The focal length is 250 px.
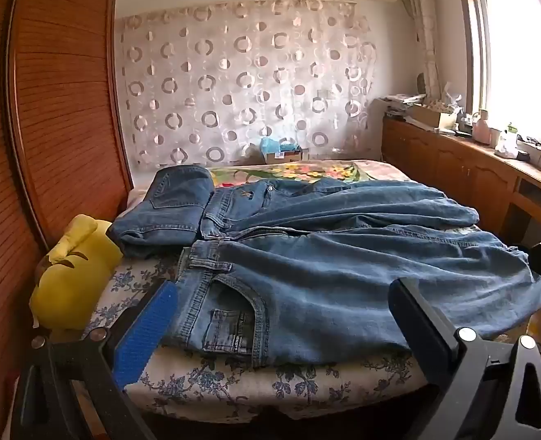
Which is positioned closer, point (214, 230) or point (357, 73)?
point (214, 230)

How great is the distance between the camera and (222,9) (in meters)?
1.47

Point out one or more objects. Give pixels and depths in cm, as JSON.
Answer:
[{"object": "plush toy", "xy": [71, 276], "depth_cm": 39.6}, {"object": "blue denim jeans", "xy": [329, 272], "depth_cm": 28.0}, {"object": "bed", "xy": [247, 382], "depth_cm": 19.3}, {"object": "small cardboard box", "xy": [284, 155], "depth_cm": 191.8}]

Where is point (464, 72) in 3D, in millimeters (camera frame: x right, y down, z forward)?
(1465, -1114, 1246)

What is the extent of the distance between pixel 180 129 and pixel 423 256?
2028mm

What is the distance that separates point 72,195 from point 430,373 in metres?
1.01

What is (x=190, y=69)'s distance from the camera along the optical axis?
1685mm

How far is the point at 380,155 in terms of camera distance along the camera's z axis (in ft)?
6.98

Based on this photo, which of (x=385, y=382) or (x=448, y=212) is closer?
(x=385, y=382)

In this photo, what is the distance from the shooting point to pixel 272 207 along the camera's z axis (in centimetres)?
46.0

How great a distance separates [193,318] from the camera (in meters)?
0.24

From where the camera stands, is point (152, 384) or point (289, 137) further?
point (289, 137)

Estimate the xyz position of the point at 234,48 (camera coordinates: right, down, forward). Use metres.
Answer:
(-0.300, -1.338, 1.646)

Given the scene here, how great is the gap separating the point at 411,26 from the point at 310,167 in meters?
1.84

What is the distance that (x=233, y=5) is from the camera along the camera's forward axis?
1458 millimetres

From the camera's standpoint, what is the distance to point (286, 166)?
146.1 cm

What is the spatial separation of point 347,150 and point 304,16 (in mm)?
1245

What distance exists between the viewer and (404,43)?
165.4 centimetres
